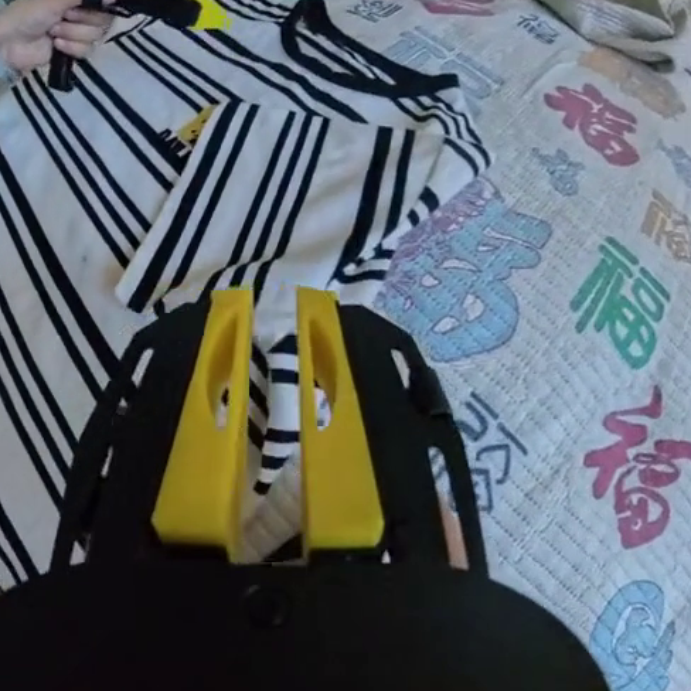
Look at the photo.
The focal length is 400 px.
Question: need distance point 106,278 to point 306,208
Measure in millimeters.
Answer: 156 mm

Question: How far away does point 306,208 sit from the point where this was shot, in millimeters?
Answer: 273 mm

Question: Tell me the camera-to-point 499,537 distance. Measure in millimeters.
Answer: 226 mm

